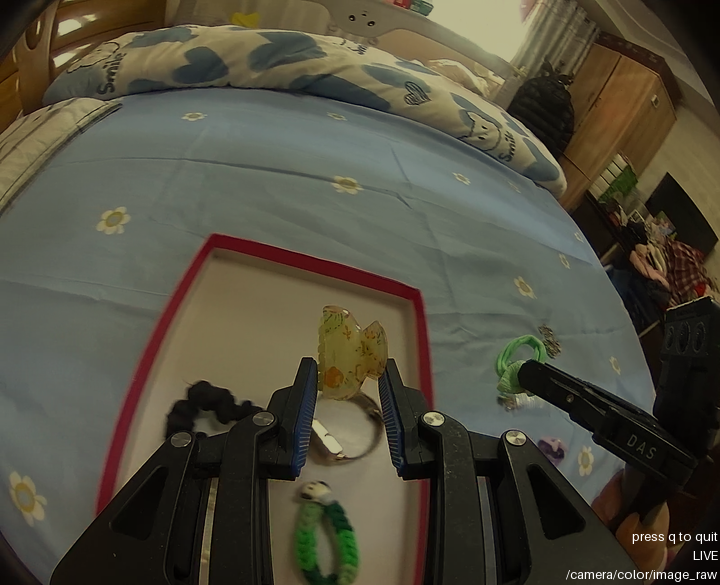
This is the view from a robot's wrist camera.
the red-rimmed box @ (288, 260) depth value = 25.4 centimetres
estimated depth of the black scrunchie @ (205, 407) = 15.3 centimetres
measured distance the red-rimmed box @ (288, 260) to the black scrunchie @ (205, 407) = 15.1 centimetres
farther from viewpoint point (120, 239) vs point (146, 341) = point (120, 239)
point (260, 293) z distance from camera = 24.1 centimetres
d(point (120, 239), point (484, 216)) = 58.6 centimetres
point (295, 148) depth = 40.8 centimetres
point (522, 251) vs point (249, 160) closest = point (249, 160)
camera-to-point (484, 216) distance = 48.6 centimetres
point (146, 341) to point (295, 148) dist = 37.1 centimetres
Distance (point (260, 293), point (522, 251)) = 48.5 centimetres
